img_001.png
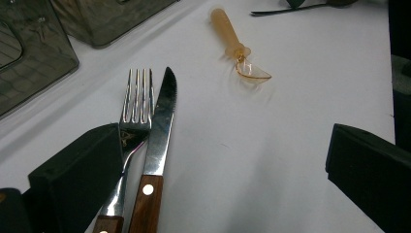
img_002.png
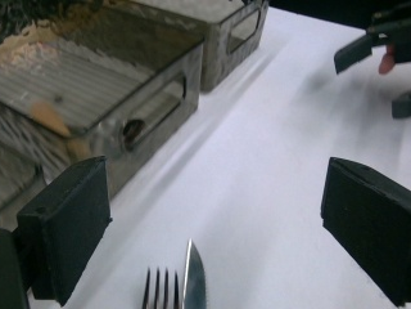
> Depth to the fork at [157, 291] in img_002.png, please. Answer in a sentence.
It's about 0.171 metres away.
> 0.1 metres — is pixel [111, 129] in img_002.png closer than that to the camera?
No
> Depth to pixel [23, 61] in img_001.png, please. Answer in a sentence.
Its depth is about 0.146 metres.
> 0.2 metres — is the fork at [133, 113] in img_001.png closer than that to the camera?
Yes
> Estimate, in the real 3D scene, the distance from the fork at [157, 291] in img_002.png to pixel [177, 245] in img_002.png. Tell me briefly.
Best guess: 0.033 metres.
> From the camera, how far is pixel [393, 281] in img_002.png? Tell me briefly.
0.071 metres, roughly.
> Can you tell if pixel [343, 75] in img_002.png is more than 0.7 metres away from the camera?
No
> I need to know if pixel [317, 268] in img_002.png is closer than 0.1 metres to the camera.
No
